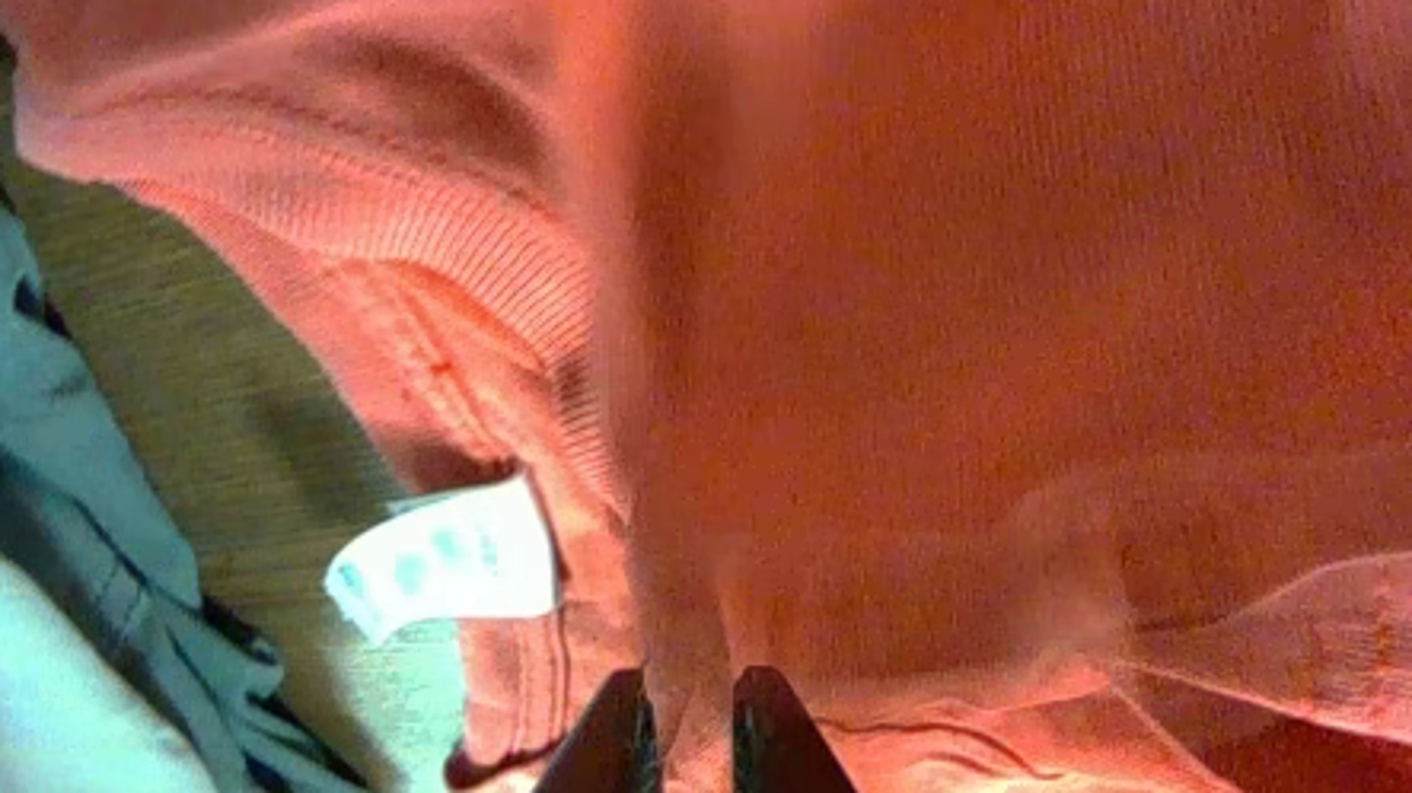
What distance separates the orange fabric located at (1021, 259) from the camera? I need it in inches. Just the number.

4.7

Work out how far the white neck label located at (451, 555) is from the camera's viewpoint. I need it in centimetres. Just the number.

17.5

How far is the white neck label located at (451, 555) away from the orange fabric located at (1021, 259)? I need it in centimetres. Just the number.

10.7

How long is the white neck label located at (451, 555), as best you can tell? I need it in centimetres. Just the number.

3.9

